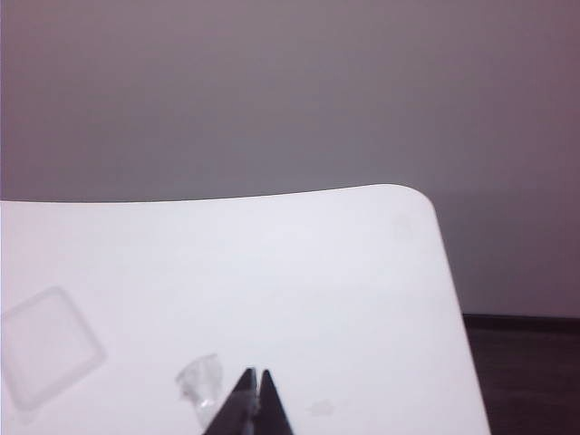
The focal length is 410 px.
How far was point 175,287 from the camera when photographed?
1.251 feet

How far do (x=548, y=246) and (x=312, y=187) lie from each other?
53.2 cm

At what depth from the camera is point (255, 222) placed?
1.458ft

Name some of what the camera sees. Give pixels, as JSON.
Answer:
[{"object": "small clear crumpled scrap", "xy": [201, 378]}]

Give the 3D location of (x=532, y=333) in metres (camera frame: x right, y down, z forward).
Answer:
(0.639, 0.317, 1.115)

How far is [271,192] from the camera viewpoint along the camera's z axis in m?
0.90

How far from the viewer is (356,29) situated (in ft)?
2.17

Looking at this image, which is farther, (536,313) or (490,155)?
(536,313)

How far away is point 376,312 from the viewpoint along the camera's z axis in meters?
0.34

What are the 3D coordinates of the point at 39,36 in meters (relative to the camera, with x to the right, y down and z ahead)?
(-0.447, -0.314, 0.721)

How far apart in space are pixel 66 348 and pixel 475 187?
752 mm

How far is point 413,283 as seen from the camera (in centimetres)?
35.6

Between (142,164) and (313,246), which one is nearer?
(313,246)

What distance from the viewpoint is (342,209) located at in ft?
1.46

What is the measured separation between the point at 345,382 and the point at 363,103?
558 millimetres

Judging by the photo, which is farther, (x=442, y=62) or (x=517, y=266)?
(x=517, y=266)

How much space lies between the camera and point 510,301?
3.348 feet

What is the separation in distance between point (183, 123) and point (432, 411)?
0.69 meters
